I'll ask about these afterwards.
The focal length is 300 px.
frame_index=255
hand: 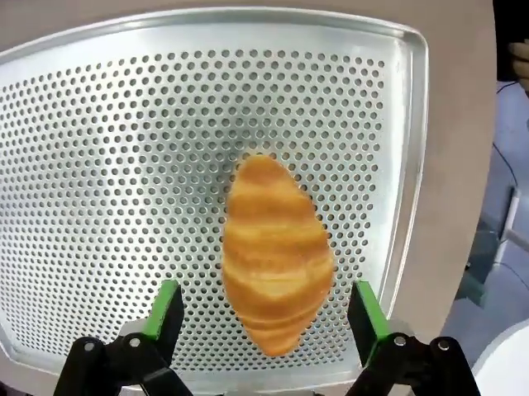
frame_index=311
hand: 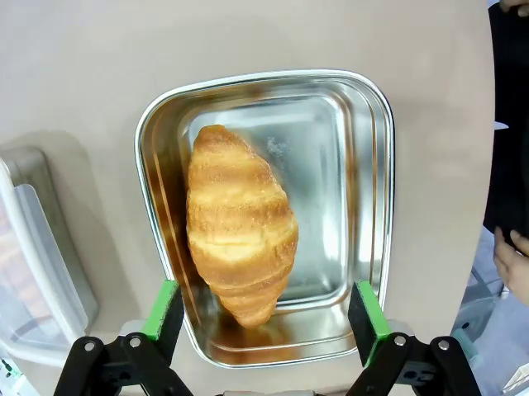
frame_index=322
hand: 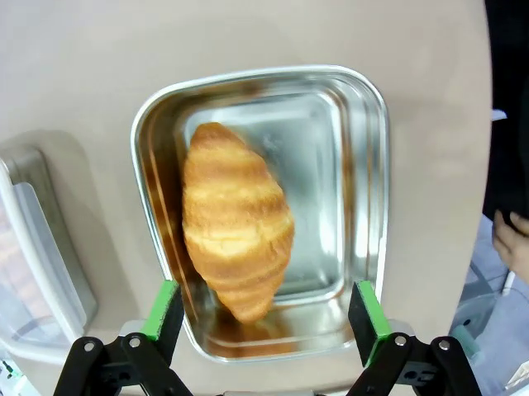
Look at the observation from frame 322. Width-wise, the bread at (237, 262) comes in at 2.6 inches.
